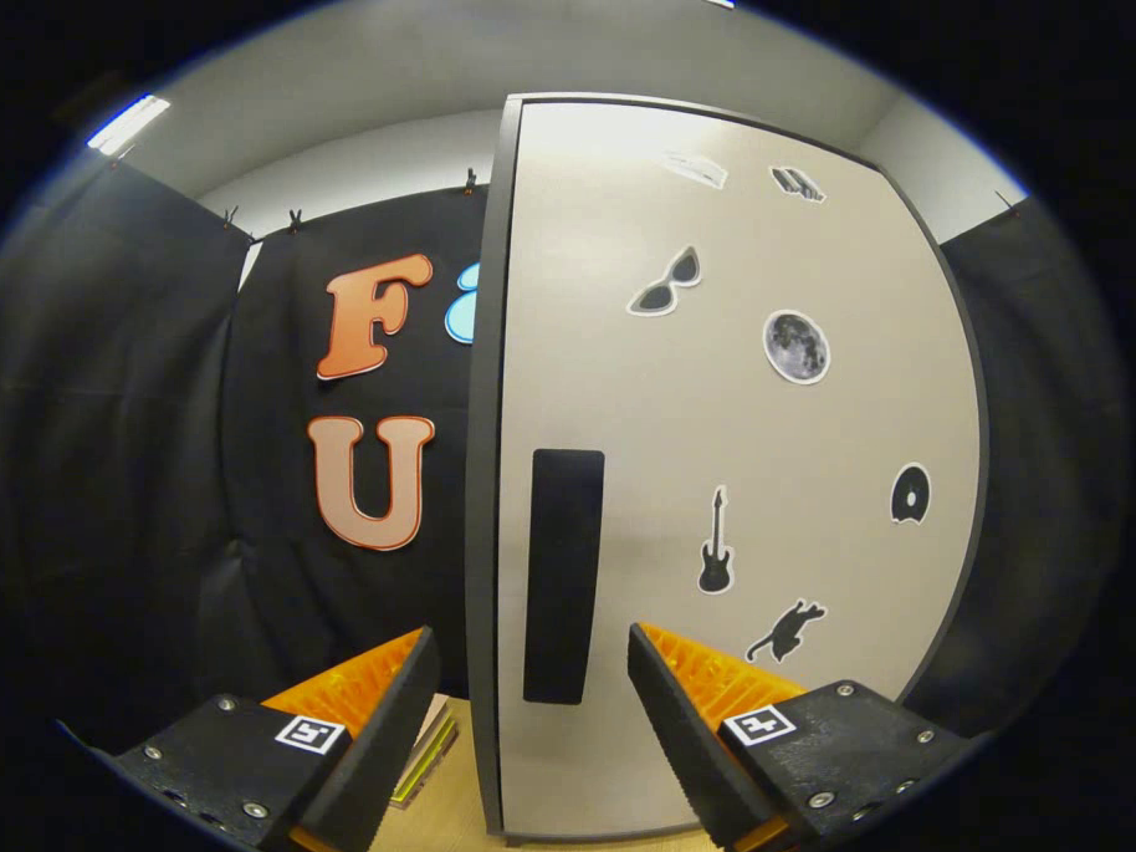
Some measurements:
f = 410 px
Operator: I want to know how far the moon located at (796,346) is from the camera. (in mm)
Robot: 182 mm
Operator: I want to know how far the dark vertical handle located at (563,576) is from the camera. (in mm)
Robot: 170 mm
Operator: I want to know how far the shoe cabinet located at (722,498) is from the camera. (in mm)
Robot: 188 mm
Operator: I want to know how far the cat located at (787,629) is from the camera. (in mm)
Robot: 186 mm
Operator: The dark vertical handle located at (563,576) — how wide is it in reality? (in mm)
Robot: 29 mm
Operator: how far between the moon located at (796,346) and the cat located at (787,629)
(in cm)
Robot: 18.6 cm
